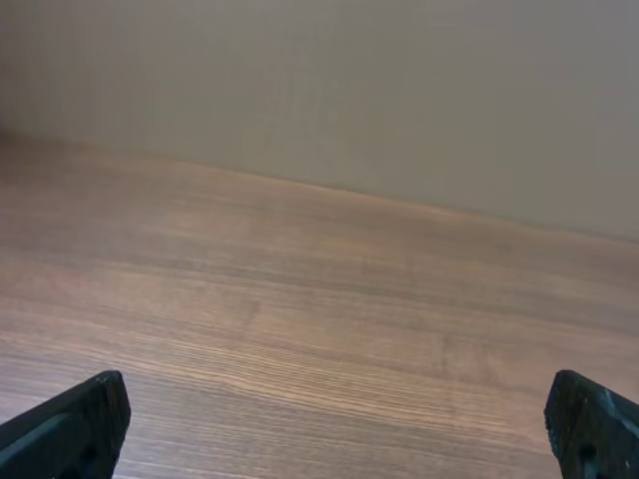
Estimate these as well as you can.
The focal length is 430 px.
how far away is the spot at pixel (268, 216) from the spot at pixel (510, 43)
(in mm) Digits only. 364
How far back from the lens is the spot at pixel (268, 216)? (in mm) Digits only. 535
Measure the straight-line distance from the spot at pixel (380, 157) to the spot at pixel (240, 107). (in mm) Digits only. 206
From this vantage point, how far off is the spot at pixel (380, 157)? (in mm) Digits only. 608
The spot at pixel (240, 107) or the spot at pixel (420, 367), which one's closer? spot at pixel (420, 367)
